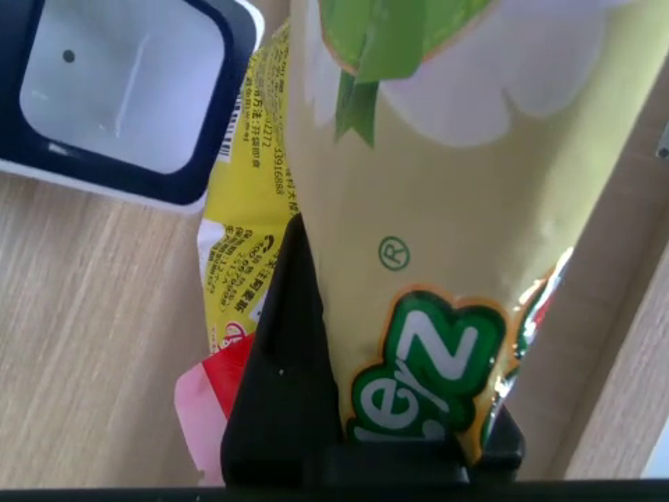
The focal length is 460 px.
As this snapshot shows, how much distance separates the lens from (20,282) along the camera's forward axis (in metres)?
0.19

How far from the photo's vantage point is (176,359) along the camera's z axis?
0.30m

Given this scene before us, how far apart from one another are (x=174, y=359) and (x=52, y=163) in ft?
0.61

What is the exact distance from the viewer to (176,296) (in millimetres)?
275

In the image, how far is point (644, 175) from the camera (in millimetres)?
296

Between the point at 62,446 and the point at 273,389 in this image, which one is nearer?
the point at 273,389

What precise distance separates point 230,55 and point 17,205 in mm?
110

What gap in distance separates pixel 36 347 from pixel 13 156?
0.12 meters

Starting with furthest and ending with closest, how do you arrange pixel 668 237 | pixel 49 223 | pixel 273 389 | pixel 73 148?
pixel 668 237 → pixel 49 223 → pixel 73 148 → pixel 273 389

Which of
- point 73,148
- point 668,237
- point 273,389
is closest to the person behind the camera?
point 273,389

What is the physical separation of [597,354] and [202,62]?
0.26m

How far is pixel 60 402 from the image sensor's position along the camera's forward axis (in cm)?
23.4

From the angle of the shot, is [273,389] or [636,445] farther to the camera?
[636,445]

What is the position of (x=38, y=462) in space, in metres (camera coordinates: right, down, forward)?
(-0.161, 0.115, 0.235)

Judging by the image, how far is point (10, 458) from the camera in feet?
0.72

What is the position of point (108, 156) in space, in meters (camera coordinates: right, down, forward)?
(-0.078, -0.032, 0.150)

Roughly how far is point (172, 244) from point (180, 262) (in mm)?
15

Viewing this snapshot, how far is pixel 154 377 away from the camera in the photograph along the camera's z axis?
0.28 meters

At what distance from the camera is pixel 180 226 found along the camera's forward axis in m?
0.26

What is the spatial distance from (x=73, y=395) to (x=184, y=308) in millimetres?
79

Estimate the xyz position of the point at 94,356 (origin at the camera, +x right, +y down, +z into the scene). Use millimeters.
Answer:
(-132, 58, 241)

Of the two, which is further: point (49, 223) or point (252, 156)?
point (49, 223)

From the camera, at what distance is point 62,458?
0.25 metres
